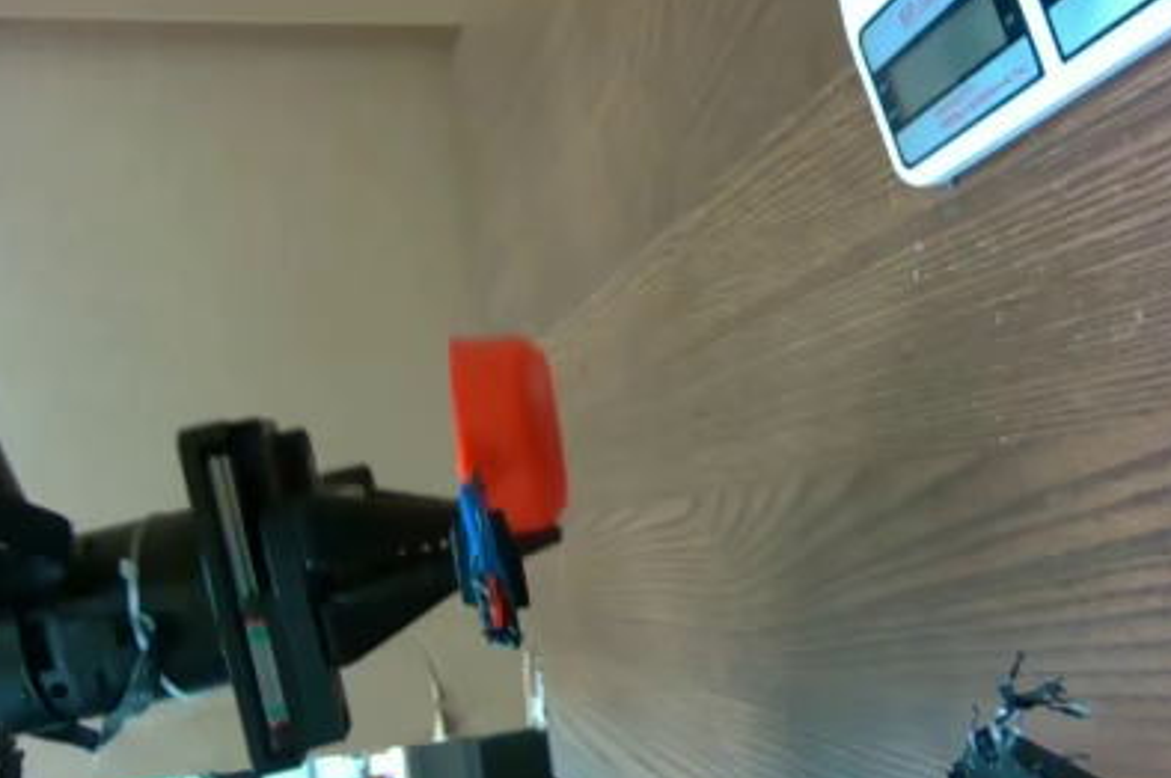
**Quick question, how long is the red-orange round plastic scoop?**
Around 5.7 centimeters.

